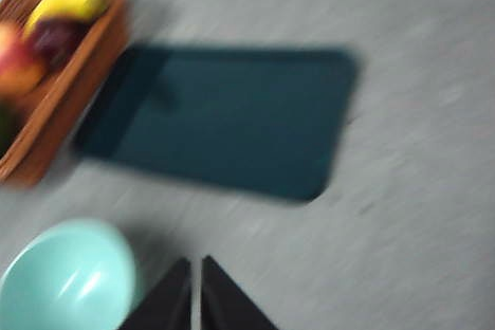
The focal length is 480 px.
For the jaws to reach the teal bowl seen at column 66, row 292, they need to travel 10.7 centimeters left, 17.8 centimeters down and 22.9 centimeters forward.
